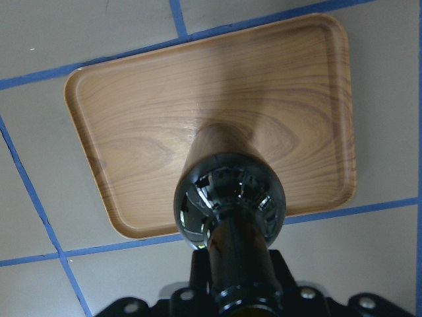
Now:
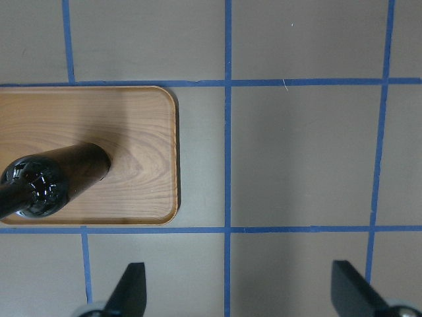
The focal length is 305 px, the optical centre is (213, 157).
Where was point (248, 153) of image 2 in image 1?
out of view
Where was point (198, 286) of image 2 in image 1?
[381, 272]
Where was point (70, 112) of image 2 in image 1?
[189, 81]
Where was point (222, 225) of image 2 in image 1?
[414, 195]
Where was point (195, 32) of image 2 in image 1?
out of view
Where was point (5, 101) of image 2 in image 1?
[97, 84]
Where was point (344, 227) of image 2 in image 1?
out of view
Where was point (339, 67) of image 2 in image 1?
out of view
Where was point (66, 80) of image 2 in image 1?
[175, 35]
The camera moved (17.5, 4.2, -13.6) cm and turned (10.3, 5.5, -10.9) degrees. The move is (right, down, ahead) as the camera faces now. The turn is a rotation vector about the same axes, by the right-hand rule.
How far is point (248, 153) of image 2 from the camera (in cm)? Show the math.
Match in image 1: out of view, so can't triangulate
Depth by eye ≈ 48.8 cm
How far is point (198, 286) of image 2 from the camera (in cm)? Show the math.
Match in image 1: (381, 272)
Lens distortion: small
Corrected for the turn = (381, 272) rotated by (-10.3, -5.5, 10.9) degrees = (328, 362)
Shift in x = 328 - 198 = 130 px
Pixels from centre = 328 - 213 = 115 px
Depth = (focal length × move right - pixels from centre × move ahead) / shift = (305 × 17.5 - 115 × (-13.6)) / 130 = (5337.5 - (-1564)) / 130 = 6901.5 / 130 = 53.1 cm
